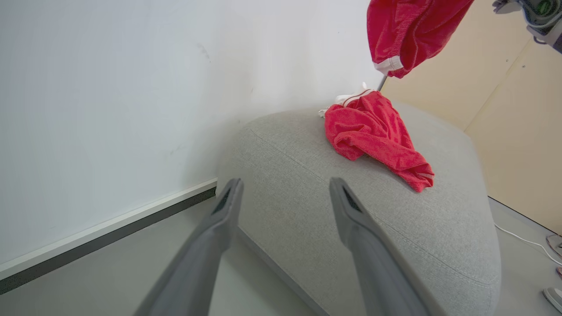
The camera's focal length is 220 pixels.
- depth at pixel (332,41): 76.6 cm
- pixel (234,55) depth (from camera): 49.3 cm
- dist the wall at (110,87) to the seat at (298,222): 39.2 cm
